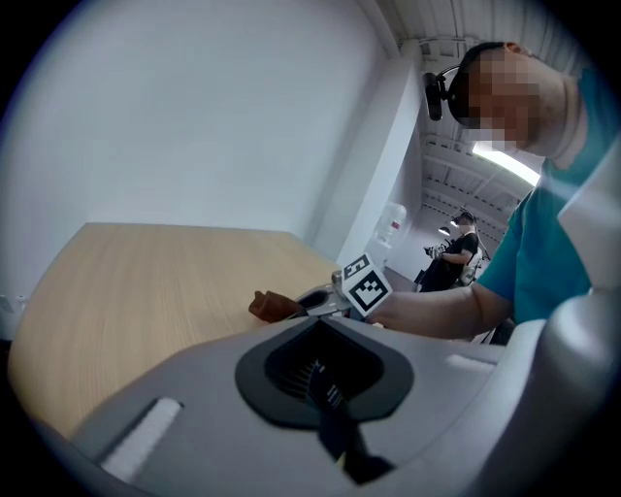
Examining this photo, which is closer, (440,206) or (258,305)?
(258,305)

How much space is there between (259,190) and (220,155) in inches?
9.33

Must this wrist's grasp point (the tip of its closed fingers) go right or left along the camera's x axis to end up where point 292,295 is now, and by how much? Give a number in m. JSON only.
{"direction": "left", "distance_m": 0.060}

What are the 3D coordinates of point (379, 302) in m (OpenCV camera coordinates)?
(0.114, 0.091, 0.225)

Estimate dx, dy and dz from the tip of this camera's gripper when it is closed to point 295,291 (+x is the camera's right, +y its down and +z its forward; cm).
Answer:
(-5.4, 6.9, 29.4)

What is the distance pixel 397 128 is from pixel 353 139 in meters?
0.347

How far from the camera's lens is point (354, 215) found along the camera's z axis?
97.4 cm

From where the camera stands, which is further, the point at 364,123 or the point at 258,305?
the point at 364,123

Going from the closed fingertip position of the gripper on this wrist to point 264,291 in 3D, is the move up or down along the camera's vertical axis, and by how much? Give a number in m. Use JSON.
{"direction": "down", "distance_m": 0.057}

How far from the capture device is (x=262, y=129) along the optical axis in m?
0.510

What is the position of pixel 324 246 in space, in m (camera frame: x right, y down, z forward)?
(0.100, -0.019, 1.135)

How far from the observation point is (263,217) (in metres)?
0.746

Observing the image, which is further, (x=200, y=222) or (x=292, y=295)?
(x=200, y=222)

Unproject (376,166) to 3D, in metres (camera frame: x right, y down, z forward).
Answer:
(0.432, -0.545, 0.852)

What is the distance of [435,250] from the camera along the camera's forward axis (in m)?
1.326

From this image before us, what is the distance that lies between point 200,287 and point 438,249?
192.1 centimetres

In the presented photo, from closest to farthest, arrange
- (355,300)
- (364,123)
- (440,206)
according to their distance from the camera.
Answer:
(355,300) → (364,123) → (440,206)

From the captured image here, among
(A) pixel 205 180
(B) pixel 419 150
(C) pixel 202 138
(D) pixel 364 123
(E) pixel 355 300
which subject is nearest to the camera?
(E) pixel 355 300

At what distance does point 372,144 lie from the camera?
2.798ft

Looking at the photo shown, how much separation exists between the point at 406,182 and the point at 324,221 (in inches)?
93.09

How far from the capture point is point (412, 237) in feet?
16.283

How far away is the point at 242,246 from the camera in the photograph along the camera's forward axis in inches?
20.72

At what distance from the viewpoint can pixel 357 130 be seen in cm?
88.7

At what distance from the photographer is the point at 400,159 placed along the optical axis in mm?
1086

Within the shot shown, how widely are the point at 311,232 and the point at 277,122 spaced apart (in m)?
0.745

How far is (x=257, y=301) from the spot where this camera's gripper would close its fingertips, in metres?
0.162

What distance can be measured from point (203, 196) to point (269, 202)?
12.60 inches
